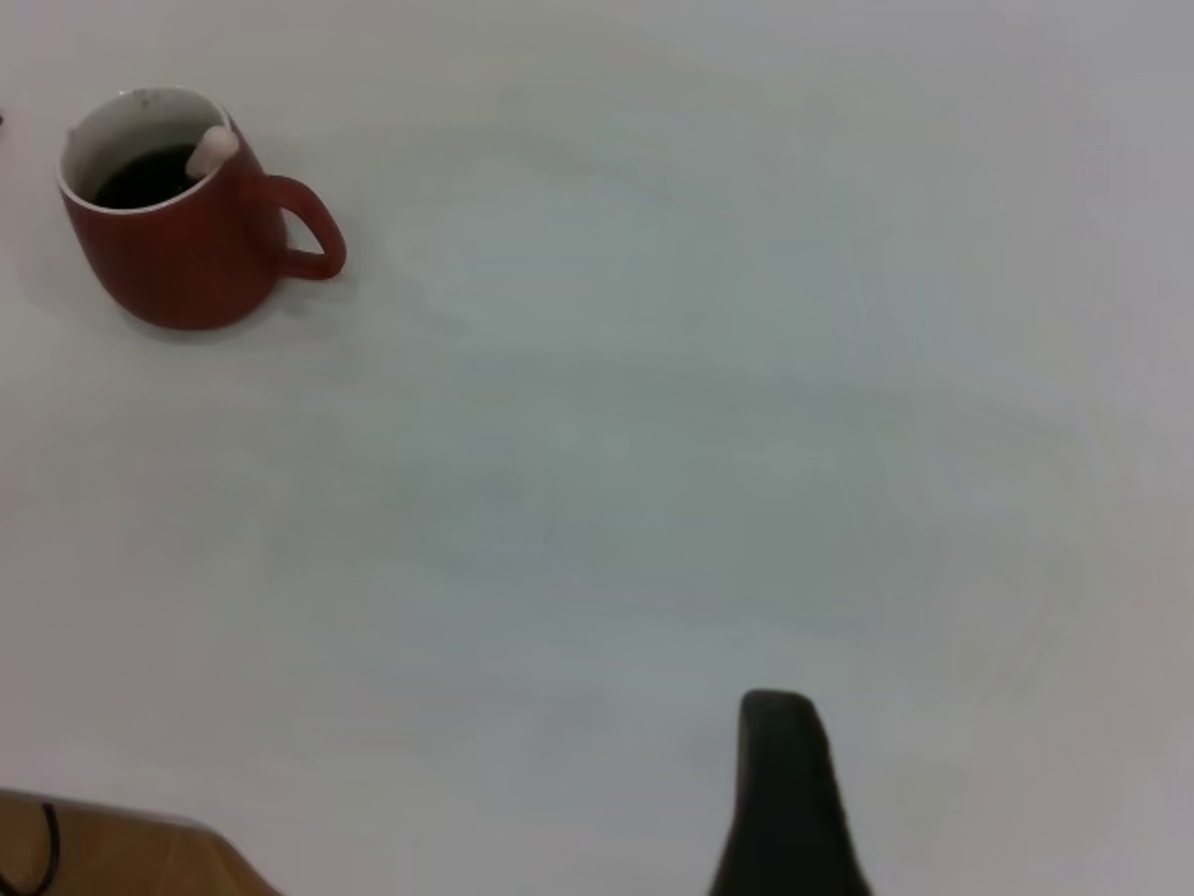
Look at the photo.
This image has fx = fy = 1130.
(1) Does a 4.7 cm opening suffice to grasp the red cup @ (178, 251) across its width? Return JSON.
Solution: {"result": false}
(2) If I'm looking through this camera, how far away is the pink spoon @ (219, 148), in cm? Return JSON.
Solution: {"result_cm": 52.3}
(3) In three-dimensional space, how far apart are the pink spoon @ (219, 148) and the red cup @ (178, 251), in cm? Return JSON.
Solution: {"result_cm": 5.3}
